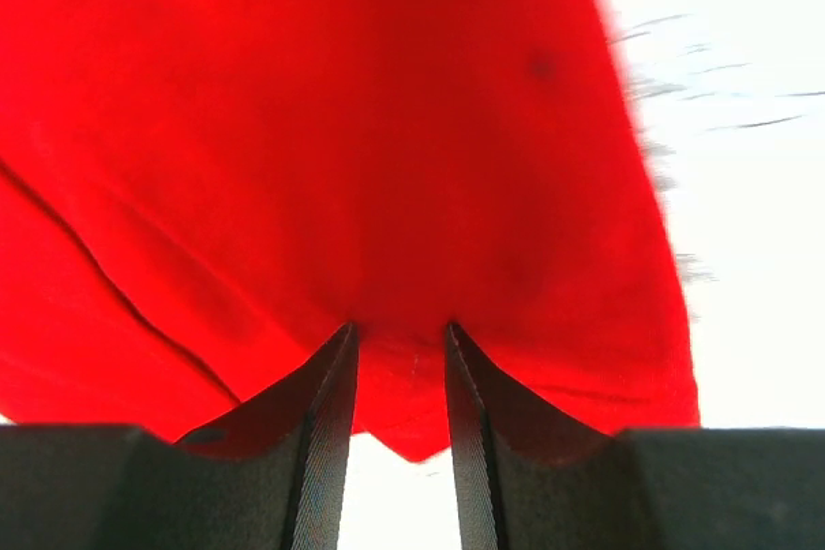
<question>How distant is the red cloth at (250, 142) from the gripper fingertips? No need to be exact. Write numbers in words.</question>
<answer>sixty-five millimetres</answer>
